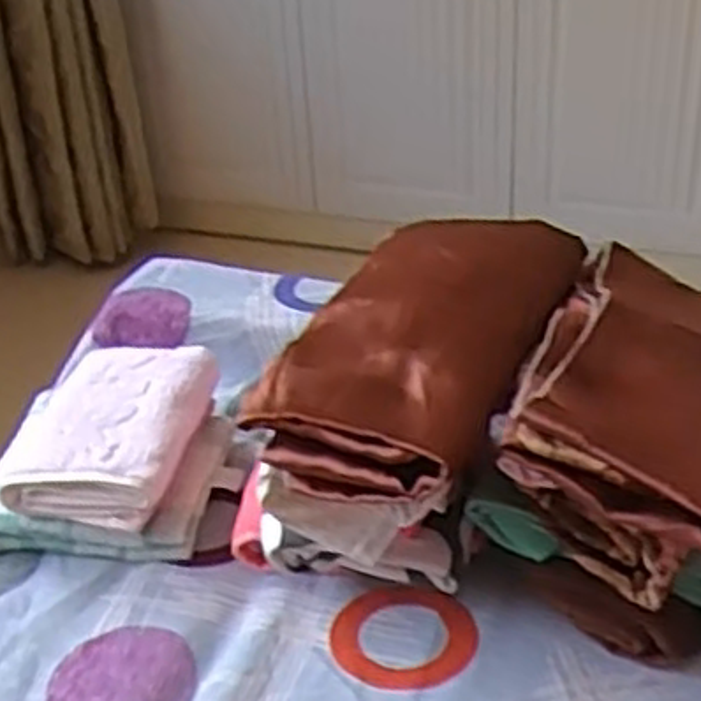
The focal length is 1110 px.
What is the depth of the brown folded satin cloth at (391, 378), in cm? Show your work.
Edges: (530, 219), (315, 497)
True size ≈ 23.9 cm
Apparent size = √((530 − 315)² + (497 − 219)²) = 351 px
Depth = focal length × true size / apparent size = 1110 × 23.9 / 351 = 75.6 cm
